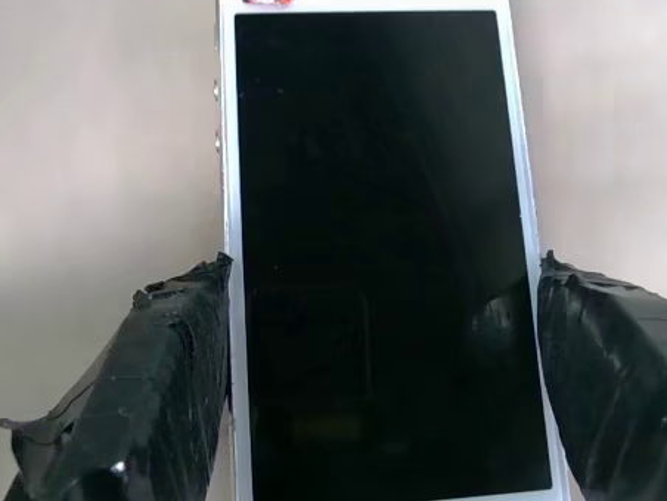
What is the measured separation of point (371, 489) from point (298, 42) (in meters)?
0.080

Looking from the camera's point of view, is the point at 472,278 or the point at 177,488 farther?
the point at 472,278

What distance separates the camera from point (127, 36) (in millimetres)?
118

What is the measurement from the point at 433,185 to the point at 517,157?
0.67 inches

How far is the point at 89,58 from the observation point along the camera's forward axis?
4.58 inches

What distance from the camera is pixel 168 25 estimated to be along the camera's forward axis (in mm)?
119

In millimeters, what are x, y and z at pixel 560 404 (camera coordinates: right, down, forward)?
(36, 24, 93)

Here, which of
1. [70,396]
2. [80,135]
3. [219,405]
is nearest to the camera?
[70,396]

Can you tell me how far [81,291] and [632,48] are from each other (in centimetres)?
12.1

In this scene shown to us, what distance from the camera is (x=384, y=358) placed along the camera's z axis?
97 mm

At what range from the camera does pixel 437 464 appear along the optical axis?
9.5cm

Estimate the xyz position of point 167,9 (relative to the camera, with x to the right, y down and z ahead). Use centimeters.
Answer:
(-3.5, -5.0, 12.0)

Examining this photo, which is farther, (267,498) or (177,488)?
(267,498)

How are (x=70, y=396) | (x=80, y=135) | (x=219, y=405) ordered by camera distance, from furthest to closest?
(x=80, y=135)
(x=219, y=405)
(x=70, y=396)

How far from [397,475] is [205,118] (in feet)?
0.247

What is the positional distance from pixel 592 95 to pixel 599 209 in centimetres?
2.4

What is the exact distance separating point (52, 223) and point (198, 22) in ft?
0.166

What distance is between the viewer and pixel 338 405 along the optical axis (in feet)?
0.313

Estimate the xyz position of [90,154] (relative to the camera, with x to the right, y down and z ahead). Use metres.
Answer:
(-0.047, -0.019, 0.112)

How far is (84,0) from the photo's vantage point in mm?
119

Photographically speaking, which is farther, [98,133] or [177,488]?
[98,133]

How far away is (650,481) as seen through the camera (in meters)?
0.065

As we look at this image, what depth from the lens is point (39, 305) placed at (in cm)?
10.5
